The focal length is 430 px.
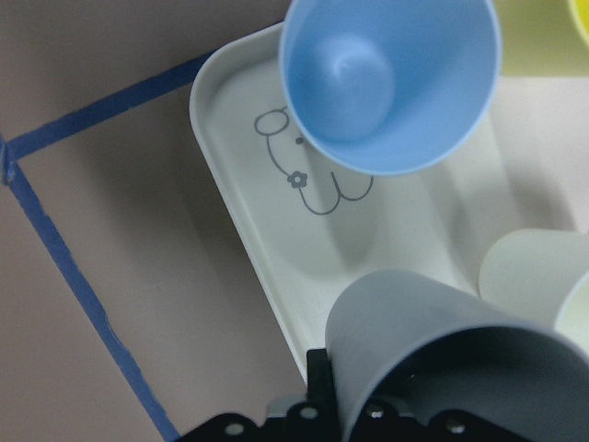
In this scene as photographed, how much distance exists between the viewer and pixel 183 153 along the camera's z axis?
226 millimetres

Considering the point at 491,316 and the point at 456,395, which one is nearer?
the point at 491,316

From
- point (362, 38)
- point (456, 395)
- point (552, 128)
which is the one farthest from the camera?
point (552, 128)

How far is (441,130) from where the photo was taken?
6.80 inches

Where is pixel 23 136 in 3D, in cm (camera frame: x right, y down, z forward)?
(-13.9, -4.4, 21.7)

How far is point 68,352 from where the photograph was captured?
0.241 m

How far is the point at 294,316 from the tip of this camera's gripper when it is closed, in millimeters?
86

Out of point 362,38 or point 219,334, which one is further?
point 219,334

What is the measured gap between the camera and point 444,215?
244mm

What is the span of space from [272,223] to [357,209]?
0.048m

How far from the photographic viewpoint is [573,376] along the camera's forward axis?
0.133 metres

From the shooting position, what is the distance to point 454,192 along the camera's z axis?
242mm

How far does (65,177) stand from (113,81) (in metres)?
0.056

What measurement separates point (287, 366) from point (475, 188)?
0.496ft

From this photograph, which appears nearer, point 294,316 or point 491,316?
point 491,316

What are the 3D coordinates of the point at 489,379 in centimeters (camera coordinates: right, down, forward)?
(7.3, 6.0, 16.2)

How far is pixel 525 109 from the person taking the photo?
23.6 cm

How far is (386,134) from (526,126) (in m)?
0.090

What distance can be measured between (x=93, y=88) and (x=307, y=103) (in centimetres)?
10.9

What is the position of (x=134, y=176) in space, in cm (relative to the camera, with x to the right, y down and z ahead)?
(-8.6, -2.4, 22.5)

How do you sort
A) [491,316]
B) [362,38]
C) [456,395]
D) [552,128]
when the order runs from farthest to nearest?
[552,128]
[362,38]
[456,395]
[491,316]

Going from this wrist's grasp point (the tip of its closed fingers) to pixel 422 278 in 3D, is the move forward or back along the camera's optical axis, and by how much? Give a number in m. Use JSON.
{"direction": "forward", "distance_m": 0.041}

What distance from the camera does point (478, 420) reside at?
0.106m

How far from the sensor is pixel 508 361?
0.156 meters

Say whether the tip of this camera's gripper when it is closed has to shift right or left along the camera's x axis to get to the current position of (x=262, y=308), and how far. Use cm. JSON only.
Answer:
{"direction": "left", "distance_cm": 3.2}

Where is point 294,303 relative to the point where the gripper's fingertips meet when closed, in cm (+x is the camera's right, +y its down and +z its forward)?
(-1.4, -1.1, 8.3)

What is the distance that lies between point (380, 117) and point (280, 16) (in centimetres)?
7.3
